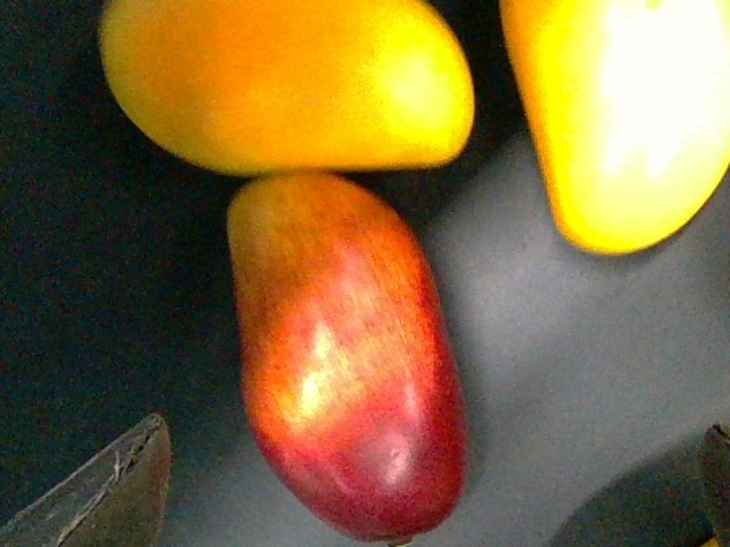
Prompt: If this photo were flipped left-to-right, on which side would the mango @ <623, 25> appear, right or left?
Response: Left.

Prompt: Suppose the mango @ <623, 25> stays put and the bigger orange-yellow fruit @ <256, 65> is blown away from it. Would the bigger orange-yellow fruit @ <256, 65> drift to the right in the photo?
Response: No.

